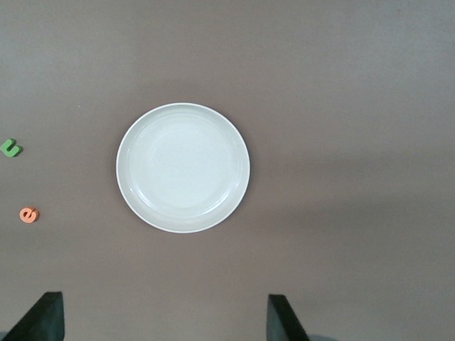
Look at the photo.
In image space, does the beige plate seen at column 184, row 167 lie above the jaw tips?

yes

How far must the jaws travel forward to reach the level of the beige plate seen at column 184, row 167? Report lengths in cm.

37.9

